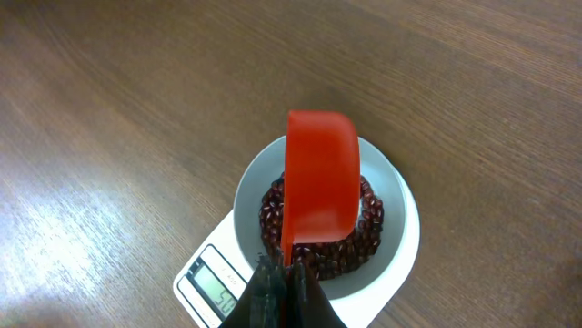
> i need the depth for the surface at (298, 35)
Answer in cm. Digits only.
36.2
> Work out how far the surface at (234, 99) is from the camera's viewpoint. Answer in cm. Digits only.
35.3
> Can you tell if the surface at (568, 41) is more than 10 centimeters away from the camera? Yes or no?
yes
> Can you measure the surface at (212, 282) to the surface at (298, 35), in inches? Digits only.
11.5
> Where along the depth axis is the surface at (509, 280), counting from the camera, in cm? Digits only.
23.5
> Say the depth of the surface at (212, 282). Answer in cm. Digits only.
27.0
